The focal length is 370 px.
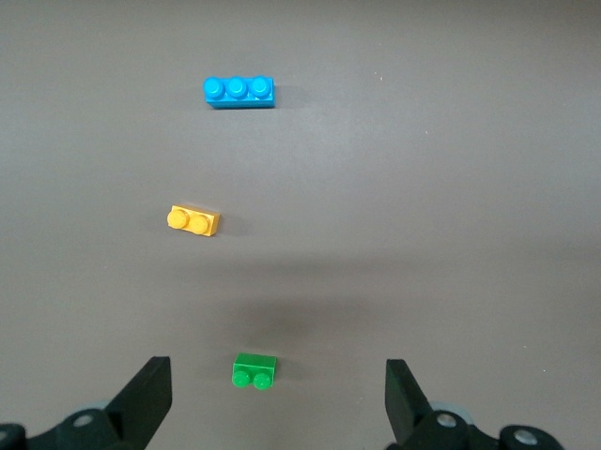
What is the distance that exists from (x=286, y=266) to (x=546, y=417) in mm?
497

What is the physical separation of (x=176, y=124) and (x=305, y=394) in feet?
1.55

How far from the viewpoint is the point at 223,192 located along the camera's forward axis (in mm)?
555

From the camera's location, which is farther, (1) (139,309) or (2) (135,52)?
(1) (139,309)

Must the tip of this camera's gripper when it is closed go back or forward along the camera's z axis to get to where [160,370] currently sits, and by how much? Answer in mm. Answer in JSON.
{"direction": "back", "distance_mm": 26}

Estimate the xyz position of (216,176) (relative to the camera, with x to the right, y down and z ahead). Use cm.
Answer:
(-13.2, -8.0, 55.2)

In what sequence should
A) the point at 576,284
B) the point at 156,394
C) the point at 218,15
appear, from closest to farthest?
the point at 156,394 → the point at 218,15 → the point at 576,284

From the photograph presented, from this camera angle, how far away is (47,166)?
1.804 ft

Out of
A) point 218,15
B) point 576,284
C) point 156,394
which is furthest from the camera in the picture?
point 576,284

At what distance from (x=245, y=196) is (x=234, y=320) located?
0.20 meters

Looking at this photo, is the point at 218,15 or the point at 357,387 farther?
the point at 357,387

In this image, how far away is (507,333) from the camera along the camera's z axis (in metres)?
0.58

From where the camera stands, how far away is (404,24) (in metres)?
0.53

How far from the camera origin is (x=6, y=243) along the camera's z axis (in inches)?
22.20

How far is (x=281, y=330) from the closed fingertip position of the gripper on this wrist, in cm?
42.9

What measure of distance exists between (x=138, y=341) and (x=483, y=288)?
0.56m

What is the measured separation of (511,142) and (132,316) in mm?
646

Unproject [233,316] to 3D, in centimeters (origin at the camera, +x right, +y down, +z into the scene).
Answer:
(-11.1, 13.9, 57.8)

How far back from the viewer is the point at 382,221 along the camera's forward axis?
0.56 metres

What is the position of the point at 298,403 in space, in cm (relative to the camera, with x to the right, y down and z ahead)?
(-0.9, 28.7, 59.5)

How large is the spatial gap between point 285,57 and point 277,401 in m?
0.54

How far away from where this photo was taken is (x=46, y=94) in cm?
53.7

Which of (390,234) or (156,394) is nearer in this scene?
(156,394)

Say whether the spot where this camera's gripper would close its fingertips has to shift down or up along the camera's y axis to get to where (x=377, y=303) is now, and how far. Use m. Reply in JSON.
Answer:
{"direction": "down", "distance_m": 0.055}

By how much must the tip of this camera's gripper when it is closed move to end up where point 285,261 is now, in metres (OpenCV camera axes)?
(-0.018, -0.013, 0.403)

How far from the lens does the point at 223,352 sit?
1.919 feet

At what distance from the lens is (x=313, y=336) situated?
0.58 m
